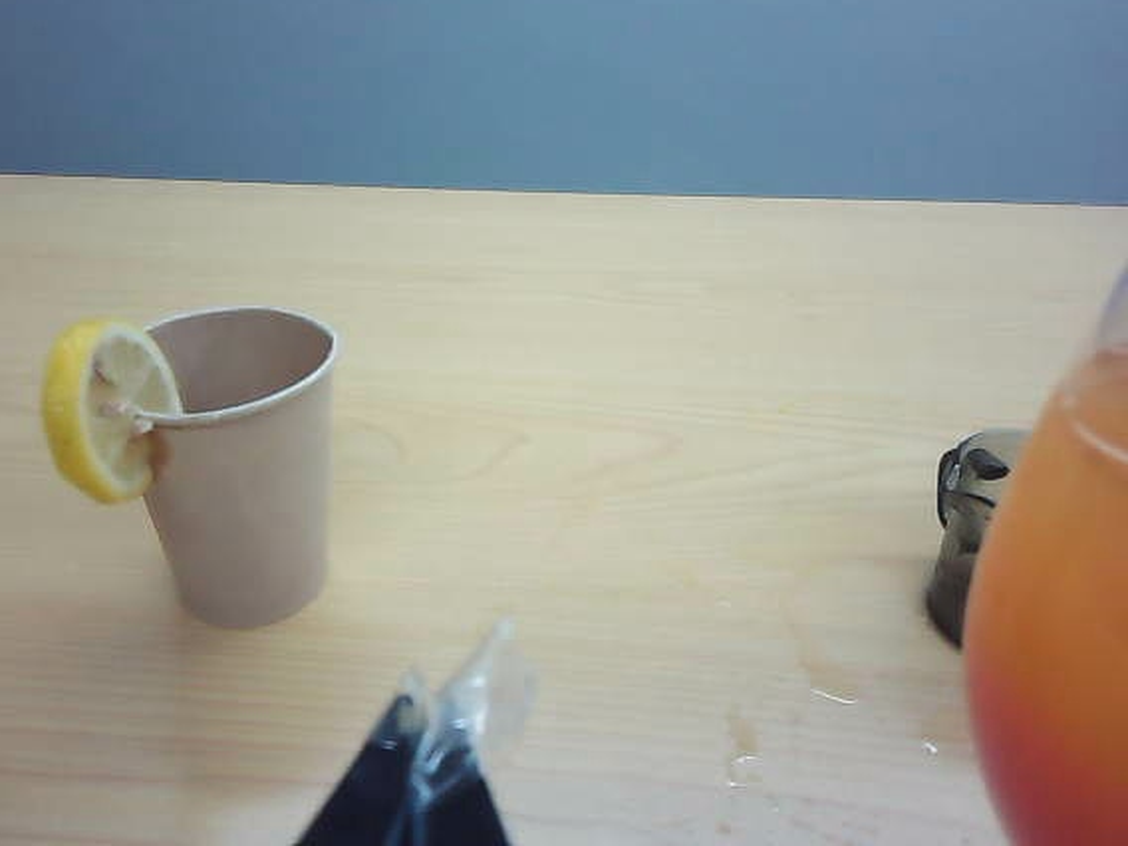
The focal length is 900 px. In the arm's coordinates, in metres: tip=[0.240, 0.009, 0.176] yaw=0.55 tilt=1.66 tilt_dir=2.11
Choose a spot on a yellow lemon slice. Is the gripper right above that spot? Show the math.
Yellow lemon slice: at (106, 410)
Where the gripper would land: below the picture
Error right in the picture ≈ -0.105 m
Error up in the picture ≈ 0.154 m
Picture right, in the arm's axes = (cos(yaw), sin(yaw)) = (cos(0.55), sin(0.55)) = (0.853, 0.523)
Picture up, in the arm's axes = (-sin(yaw), cos(yaw)) = (-0.523, 0.853)
Move = error right · picture right + error up · picture up = -0.105 · (0.853, 0.523) + 0.154 · (-0.523, 0.853) = (-0.170, 0.076) m
Goal = tip + move = (0.240, 0.009) + (-0.170, 0.076) = (0.070, 0.085) m
Distance to move = √((-0.170)² + 0.076²) = 0.186 m
Lined up (within 0.02 m)? 0.186 ≥ 0.02, so no
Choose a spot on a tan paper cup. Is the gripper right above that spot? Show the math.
Tan paper cup: at (249, 477)
Where the gripper would land: below the picture
Error right in the picture ≈ -0.075 m
Error up in the picture ≈ 0.170 m
Picture right, in the arm's axes = (cos(yaw), sin(yaw)) = (cos(0.55), sin(0.55)) = (0.853, 0.523)
Picture up, in the arm's axes = (-sin(yaw), cos(yaw)) = (-0.523, 0.853)
Move = error right · picture right + error up · picture up = -0.075 · (0.853, 0.523) + 0.170 · (-0.523, 0.853) = (-0.153, 0.106) m
Goal = tip + move = (0.240, 0.009) + (-0.153, 0.106) = (0.087, 0.115) m
Distance to move = √((-0.153)² + 0.106²) = 0.186 m
Lined up (within 0.02 m)? 0.186 ≥ 0.02, so no
